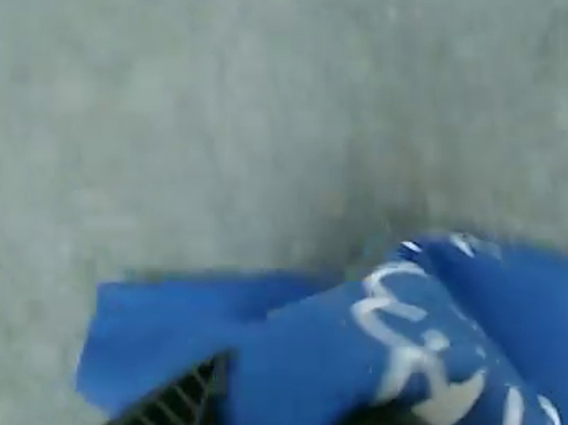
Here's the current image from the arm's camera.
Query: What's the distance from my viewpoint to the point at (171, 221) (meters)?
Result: Close to 0.313 meters.
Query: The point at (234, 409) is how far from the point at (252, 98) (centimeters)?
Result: The distance is about 22.9 centimeters.
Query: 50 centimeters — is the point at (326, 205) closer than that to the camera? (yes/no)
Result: yes
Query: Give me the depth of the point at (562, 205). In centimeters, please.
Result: It's 28.5 centimeters away.
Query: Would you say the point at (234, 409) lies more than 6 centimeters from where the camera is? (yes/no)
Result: yes
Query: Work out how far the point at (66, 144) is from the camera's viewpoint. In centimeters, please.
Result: About 33.9 centimeters.
